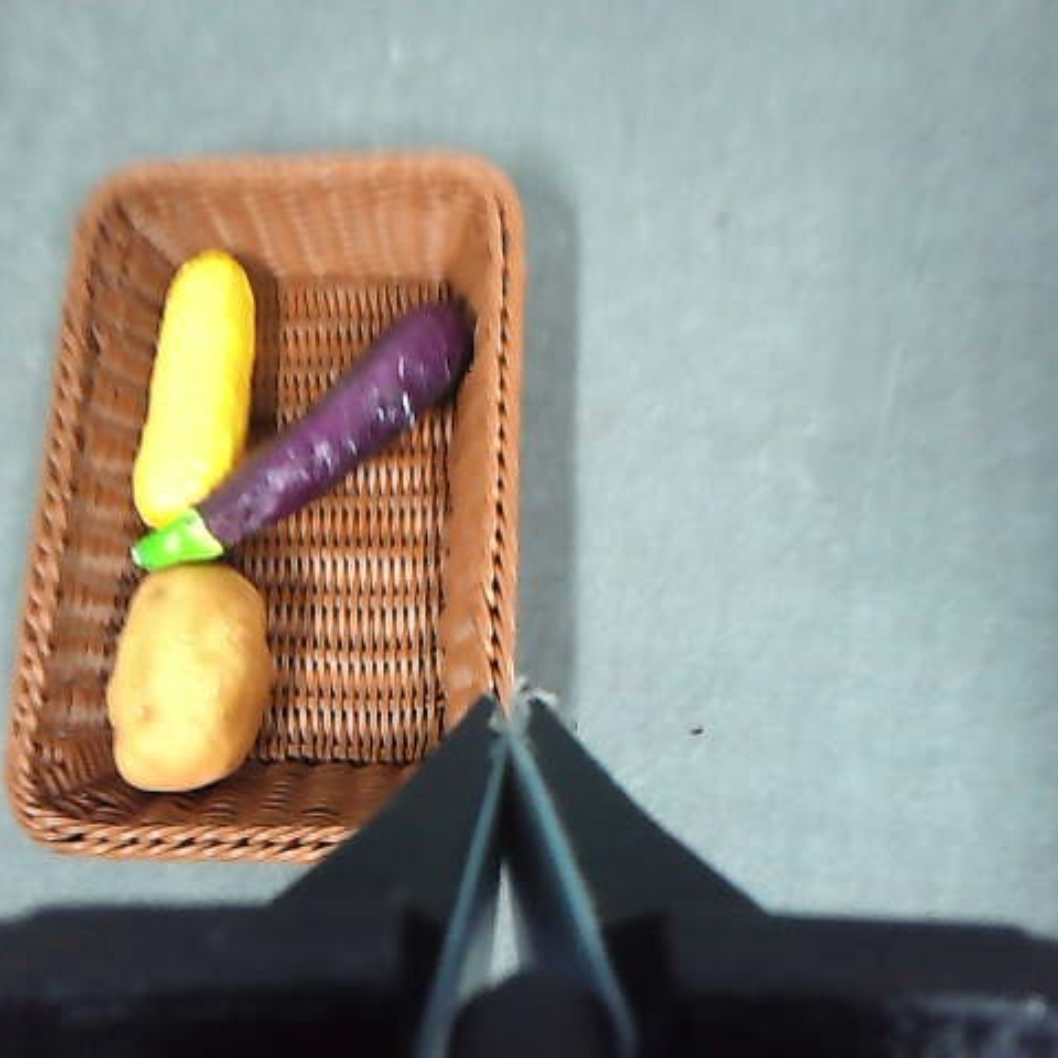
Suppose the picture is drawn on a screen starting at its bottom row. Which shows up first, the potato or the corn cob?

The potato.

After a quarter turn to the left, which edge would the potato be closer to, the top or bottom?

Bottom.

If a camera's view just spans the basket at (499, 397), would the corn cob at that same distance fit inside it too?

Yes.

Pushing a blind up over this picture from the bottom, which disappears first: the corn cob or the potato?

The potato.

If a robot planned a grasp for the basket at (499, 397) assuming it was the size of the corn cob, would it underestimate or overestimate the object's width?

Underestimate.

